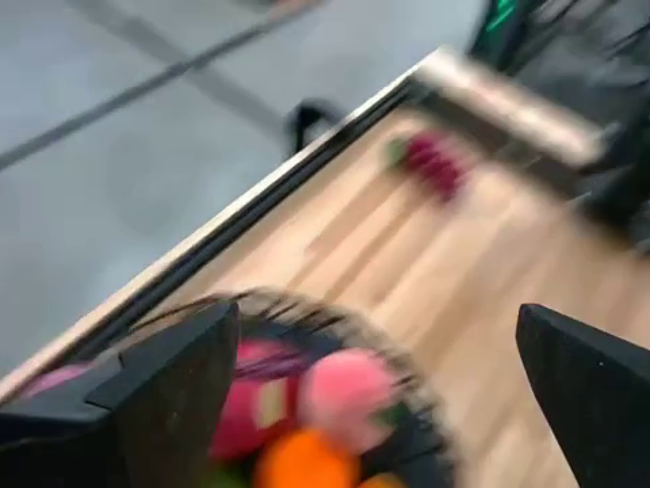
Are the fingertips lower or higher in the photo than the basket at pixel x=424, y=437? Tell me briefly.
The fingertips are higher in the photo.

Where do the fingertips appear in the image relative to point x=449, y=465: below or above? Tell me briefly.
In the image, the fingertips are above point x=449, y=465.

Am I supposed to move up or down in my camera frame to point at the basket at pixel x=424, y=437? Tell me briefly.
Move the hand down.

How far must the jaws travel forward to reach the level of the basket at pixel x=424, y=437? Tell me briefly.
Around 0.243 m to go.

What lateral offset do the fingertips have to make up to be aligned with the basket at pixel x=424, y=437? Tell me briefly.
Estimate: 0.064 m to the right.

